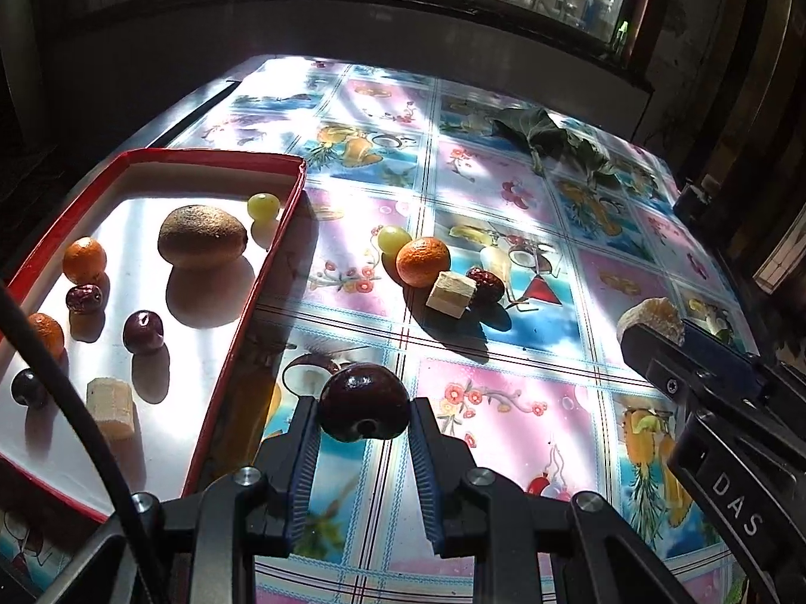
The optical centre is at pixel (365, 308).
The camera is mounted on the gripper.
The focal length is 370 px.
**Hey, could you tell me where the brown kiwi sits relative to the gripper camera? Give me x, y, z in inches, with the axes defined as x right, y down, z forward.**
(-4.1, -1.9, 8.5)

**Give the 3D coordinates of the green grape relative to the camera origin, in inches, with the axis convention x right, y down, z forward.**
(-3.0, -3.2, 10.4)

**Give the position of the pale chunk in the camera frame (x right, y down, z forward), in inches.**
(-5.1, 1.8, 6.0)

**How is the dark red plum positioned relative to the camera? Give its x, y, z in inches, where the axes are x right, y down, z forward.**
(0.0, 1.1, 4.5)

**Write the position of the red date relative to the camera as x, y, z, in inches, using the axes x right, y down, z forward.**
(3.3, -0.7, 9.5)

